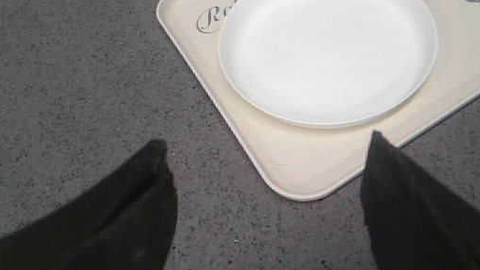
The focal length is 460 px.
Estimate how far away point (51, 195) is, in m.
0.347
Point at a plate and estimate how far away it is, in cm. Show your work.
Location: (326, 46)
Opposite edges: (218, 45), (437, 45)
Apparent span = 437 - 218 = 219 px
Physical span ≈ 18.2 cm
Depth = focal length × physical span / apparent span = 460 × 18.2 / 219 = 38.2 cm
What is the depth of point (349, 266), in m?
0.290
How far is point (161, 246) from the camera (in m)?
0.101
